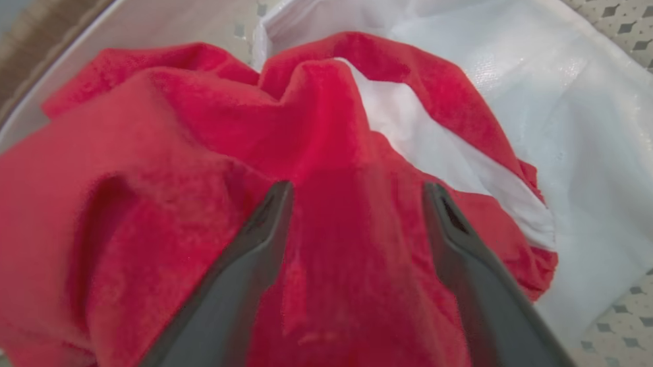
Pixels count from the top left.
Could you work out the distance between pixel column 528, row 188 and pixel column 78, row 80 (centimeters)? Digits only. 18.4
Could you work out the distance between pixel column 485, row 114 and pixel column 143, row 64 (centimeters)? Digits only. 14.8
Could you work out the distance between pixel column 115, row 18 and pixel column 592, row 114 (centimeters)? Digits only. 22.0
